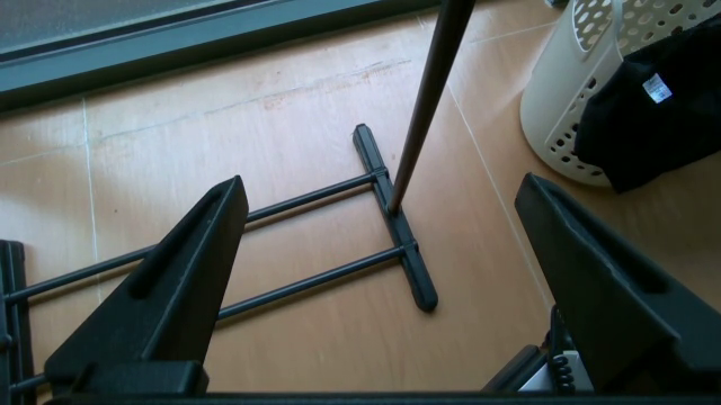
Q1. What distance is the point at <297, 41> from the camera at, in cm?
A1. 87.0 cm.

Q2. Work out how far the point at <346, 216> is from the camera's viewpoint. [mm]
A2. 736 mm.

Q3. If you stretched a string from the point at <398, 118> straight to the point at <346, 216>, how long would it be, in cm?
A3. 25.1 cm.

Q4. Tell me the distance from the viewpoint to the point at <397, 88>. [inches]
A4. 32.8 in.

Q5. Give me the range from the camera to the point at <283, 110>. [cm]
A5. 81.4 cm.

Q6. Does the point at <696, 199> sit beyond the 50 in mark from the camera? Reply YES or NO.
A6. NO.

